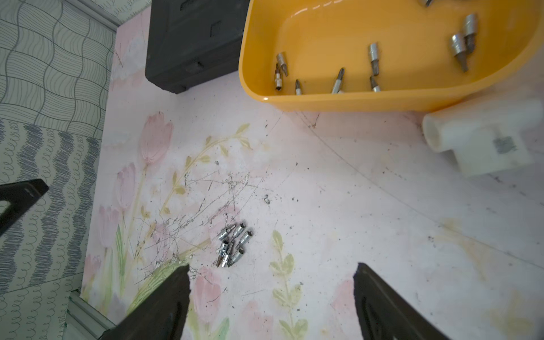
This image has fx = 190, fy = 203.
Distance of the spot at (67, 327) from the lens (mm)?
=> The camera is 481 mm from the spot at (67, 327).
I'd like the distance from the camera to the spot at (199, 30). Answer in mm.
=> 278 mm.
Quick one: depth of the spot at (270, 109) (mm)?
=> It's about 281 mm away.
